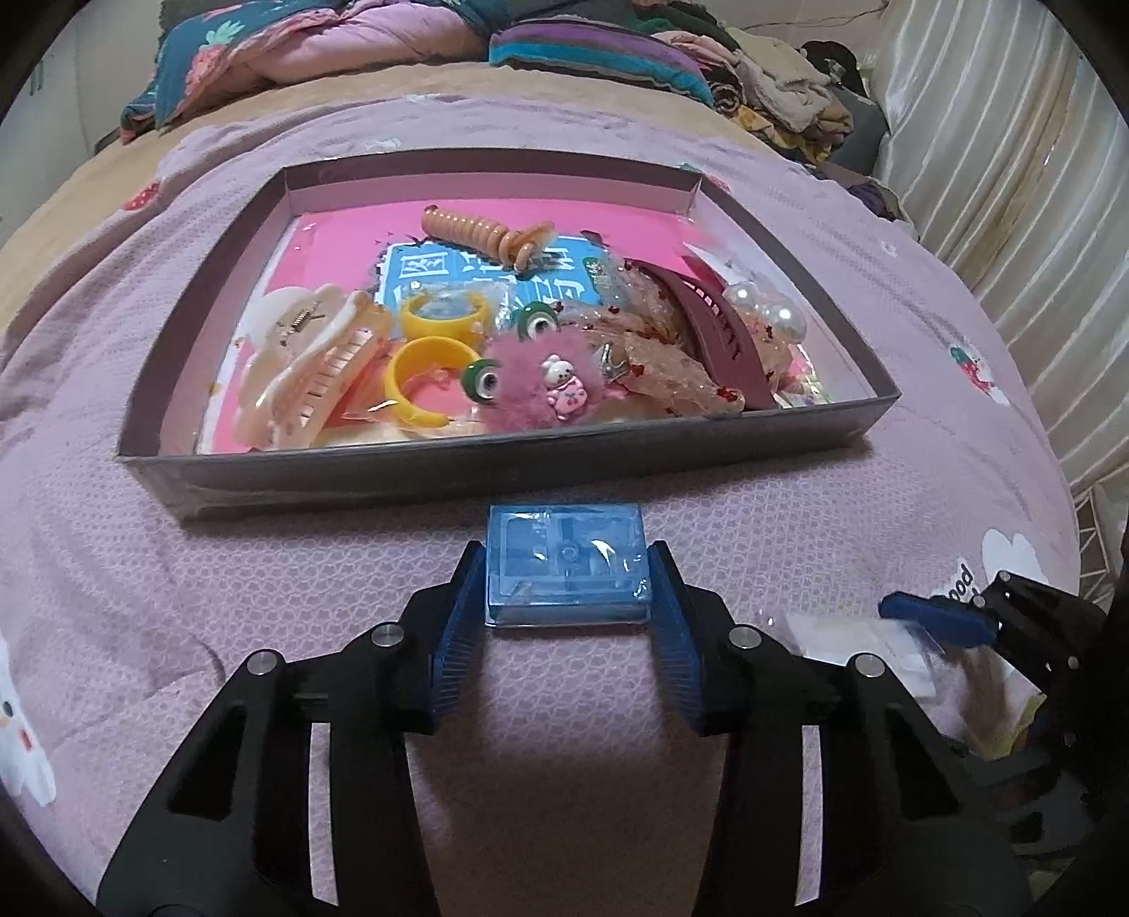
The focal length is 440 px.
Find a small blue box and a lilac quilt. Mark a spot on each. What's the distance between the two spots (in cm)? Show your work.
Small blue box: at (558, 565), depth ≈ 10.5 cm
Lilac quilt: at (566, 791), depth ≈ 9.0 cm
Gap across the image ≈ 6.3 cm
Depth gap = 10.5 - 9.0 = 1.5 cm
Distance = √(gap across the image² + depth gap²) = √(6.3² + 1.5²) = 6.5 cm
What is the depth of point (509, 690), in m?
0.105
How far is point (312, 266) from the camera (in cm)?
19.0
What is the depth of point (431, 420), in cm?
13.5
